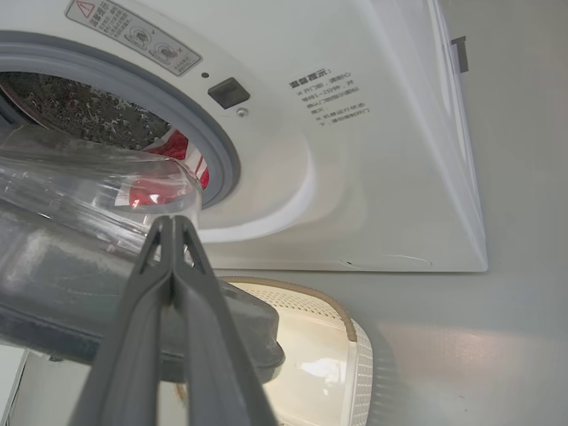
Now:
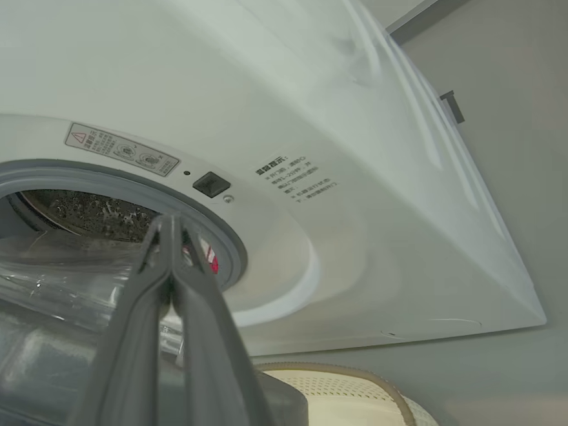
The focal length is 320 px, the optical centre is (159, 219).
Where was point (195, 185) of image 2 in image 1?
[210, 91]
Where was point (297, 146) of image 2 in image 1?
[347, 60]
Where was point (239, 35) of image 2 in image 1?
out of view
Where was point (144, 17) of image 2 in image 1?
out of view
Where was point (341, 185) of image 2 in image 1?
[371, 112]
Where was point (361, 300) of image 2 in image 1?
[336, 230]
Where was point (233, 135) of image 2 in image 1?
[283, 35]
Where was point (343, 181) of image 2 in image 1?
[375, 108]
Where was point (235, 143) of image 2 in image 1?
[282, 45]
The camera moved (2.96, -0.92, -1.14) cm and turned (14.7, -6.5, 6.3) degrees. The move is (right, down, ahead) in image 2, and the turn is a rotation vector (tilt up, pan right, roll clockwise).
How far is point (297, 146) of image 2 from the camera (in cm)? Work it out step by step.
Match in image 1: (347, 60)
Lens distortion: small
With the camera's turn undone = (347, 60) rotated by (-14.7, 6.5, -6.3) degrees = (363, 125)
Parallax in x = 363 - 297 = 66 px
Pixels from centre = 363 - 159 = 204 px
Depth = (focal length * move right - pixels from centre * move ahead) / parallax = (320 * 2.96 - 204 * (-1.14)) / 66 = (947.2 - (-232.56)) / 66 = 1179.76 / 66 = 17.9 cm
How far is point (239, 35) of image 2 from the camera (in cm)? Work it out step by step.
Match in image 1: out of view, so can't triangulate
Estimated depth ≈ 13.7 cm
